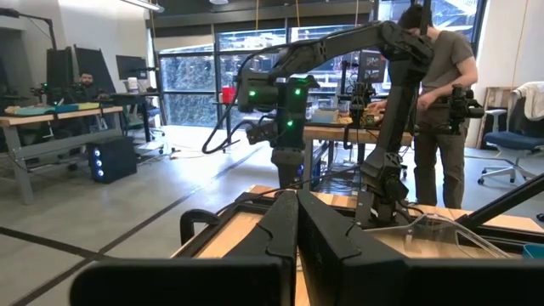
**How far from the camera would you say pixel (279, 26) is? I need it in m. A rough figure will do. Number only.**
4.5

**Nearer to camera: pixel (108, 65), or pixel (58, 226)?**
pixel (58, 226)

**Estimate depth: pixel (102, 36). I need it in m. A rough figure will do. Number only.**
4.7

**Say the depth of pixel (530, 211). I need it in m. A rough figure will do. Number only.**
2.4

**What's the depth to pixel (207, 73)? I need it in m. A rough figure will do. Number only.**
5.2

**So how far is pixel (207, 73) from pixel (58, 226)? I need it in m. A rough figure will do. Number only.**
3.6

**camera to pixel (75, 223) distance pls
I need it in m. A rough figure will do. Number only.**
2.4

